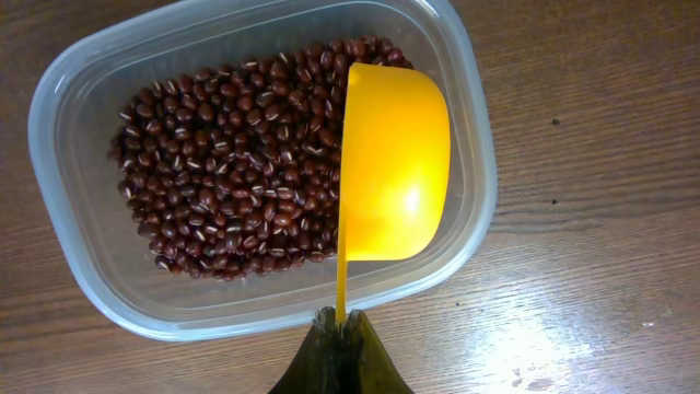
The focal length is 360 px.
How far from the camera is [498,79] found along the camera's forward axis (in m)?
0.19

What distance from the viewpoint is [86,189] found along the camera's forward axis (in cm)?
13.7

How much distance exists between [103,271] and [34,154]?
48 mm

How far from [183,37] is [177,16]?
1.0 centimetres

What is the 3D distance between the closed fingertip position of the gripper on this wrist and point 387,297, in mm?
37

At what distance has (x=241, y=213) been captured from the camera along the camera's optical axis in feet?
0.51

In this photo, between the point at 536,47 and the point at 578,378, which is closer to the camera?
the point at 536,47

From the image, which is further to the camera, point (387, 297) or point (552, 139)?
point (552, 139)

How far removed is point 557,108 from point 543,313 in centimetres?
11.6

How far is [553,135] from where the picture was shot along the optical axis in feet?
0.63

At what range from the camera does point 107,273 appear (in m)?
0.14

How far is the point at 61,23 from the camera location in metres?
0.19

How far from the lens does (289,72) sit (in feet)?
0.49

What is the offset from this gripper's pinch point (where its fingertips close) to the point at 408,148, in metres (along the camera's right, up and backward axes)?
(0.018, 0.049, -0.010)

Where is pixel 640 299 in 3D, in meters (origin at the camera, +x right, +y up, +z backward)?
(0.168, -0.059, -0.201)

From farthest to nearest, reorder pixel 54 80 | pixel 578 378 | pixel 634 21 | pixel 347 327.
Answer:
pixel 578 378 → pixel 634 21 → pixel 54 80 → pixel 347 327

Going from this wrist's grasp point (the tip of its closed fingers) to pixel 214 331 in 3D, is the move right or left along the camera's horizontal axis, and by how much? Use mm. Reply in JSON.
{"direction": "left", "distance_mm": 49}

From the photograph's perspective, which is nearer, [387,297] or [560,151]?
[387,297]

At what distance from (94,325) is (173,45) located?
0.18 meters

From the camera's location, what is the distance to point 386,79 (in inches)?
4.41

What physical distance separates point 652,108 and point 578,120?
0.04 metres

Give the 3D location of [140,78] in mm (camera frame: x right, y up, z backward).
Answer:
(-80, 46, -137)

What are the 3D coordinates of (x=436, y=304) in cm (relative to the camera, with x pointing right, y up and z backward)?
(5.2, -6.3, -20.6)

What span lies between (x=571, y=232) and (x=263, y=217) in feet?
0.55

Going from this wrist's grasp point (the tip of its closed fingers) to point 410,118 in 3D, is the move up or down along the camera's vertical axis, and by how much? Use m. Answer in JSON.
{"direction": "up", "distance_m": 0.058}

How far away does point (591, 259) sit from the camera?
19.9 centimetres

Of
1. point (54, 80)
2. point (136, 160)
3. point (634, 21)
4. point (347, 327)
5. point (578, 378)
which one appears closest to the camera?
point (347, 327)
